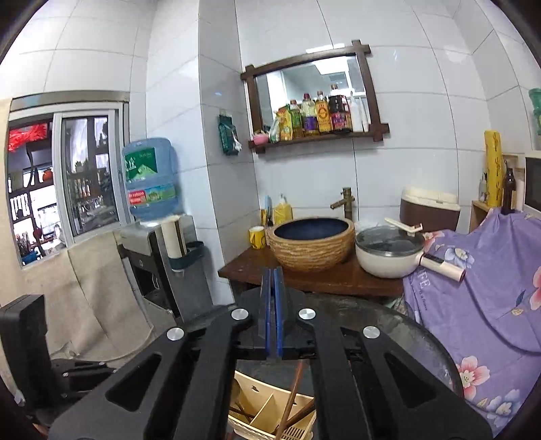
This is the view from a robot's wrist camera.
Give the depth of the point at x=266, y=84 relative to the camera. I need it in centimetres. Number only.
107.3
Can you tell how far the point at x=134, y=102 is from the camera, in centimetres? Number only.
92.9
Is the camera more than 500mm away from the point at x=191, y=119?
Yes.
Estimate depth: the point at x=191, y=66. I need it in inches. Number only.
31.1
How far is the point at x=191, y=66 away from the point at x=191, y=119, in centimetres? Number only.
30.1
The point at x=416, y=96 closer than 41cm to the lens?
No.
